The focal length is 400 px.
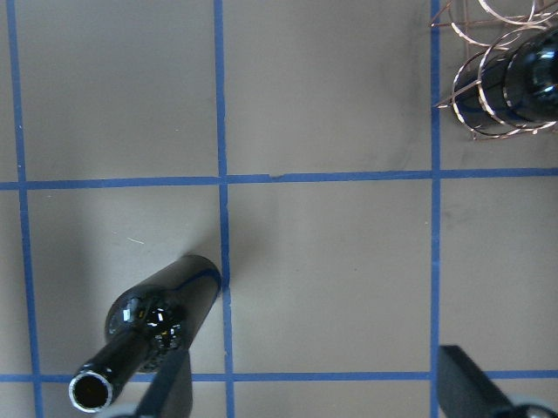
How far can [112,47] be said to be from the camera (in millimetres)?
463

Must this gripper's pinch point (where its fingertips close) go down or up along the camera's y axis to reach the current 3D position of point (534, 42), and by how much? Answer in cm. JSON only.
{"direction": "up", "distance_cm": 18.4}

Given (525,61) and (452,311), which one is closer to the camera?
(525,61)

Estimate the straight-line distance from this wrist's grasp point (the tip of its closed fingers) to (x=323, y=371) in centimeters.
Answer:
35.3

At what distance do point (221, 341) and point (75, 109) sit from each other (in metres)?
0.325

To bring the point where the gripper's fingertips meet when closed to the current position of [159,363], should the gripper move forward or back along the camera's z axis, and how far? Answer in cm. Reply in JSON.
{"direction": "forward", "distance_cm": 14.4}

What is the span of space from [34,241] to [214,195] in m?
0.227

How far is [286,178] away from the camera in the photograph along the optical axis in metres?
0.467

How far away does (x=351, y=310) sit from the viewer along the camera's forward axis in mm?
476

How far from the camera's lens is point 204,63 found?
461mm

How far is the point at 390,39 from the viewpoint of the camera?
452 mm

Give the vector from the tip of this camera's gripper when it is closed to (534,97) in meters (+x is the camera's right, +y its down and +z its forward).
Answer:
(0.177, -0.142, 0.142)

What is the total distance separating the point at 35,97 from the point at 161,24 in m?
0.172

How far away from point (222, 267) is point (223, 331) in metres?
0.078

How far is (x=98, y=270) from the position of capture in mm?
483

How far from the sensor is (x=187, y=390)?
139 mm

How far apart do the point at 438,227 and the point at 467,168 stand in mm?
75

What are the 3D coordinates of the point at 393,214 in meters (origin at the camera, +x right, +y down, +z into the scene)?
(0.126, 0.010, 0.466)

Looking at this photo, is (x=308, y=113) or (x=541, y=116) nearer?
(x=541, y=116)

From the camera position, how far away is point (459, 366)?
0.423 feet

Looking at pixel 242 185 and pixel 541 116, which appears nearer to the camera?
pixel 541 116

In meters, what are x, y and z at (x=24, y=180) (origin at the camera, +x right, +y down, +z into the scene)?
(-0.309, -0.031, 0.478)

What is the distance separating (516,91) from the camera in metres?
0.313

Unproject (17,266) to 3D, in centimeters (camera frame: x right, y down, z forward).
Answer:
(-32.3, 7.4, 48.6)

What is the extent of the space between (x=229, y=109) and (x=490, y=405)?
409 mm
